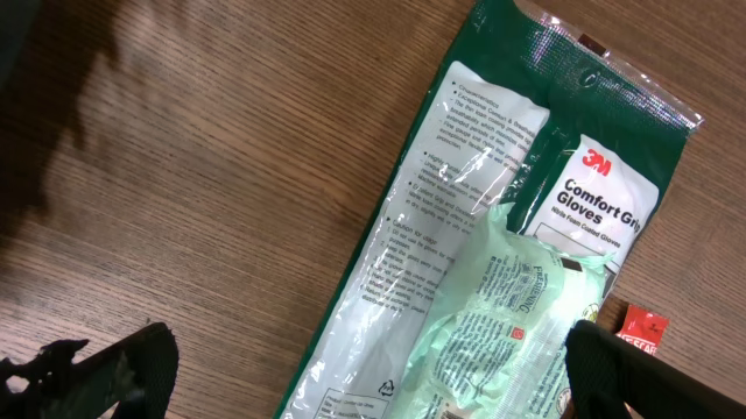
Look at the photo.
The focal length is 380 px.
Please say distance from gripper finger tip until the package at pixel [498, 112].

12.8 cm

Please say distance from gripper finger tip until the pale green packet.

8.1 cm

